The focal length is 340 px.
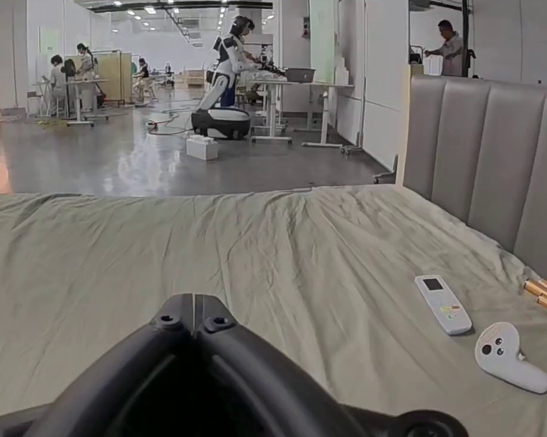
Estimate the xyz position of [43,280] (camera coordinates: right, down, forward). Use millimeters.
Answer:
(-385, 126, 488)

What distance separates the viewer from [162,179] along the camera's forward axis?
101.86 inches

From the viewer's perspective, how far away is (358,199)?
37.72 inches

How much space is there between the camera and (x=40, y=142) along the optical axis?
3596mm

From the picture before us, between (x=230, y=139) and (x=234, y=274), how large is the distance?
3545 mm

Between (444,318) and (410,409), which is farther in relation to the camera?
(444,318)

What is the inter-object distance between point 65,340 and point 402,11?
2.831 metres

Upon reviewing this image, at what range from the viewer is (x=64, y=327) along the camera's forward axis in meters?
0.407

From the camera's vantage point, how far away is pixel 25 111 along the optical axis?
5.191 m

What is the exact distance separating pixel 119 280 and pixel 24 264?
0.656 ft

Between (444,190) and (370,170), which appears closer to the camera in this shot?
(444,190)

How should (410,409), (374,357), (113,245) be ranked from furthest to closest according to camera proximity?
(113,245)
(374,357)
(410,409)

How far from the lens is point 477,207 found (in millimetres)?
742

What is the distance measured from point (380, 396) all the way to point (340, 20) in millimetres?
4273

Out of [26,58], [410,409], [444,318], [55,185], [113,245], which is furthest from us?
[26,58]

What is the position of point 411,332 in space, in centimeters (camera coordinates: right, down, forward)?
(20.8, 17.2, 47.3)

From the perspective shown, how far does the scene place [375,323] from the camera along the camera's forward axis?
1.622ft

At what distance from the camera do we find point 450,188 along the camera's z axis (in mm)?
833

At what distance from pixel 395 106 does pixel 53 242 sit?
266.6cm

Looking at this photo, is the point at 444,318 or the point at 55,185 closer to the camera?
the point at 444,318

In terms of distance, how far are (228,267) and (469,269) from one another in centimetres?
47.2

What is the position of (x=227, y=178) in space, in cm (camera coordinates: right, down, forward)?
(-36.3, -32.1, 267.0)

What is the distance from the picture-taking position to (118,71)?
5.830 metres
